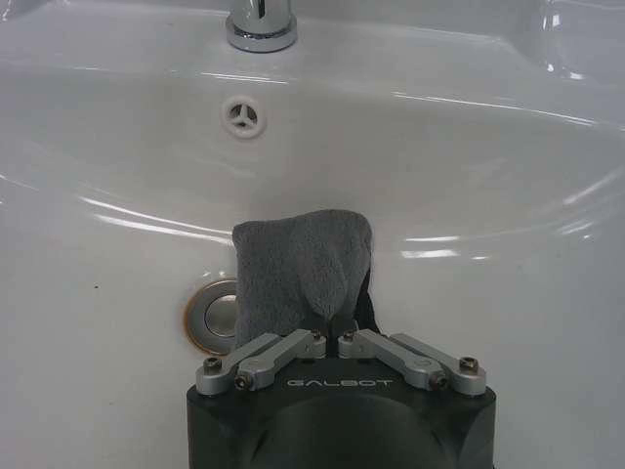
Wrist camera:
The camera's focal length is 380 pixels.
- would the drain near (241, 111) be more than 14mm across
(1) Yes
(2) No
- (1) Yes
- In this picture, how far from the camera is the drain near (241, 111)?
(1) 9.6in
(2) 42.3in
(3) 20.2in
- (1) 9.6in
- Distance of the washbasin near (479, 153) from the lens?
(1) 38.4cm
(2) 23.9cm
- (2) 23.9cm
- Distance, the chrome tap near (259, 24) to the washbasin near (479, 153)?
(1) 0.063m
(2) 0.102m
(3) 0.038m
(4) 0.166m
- (4) 0.166m
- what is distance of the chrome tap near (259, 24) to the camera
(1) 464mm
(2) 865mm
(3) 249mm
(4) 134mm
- (3) 249mm
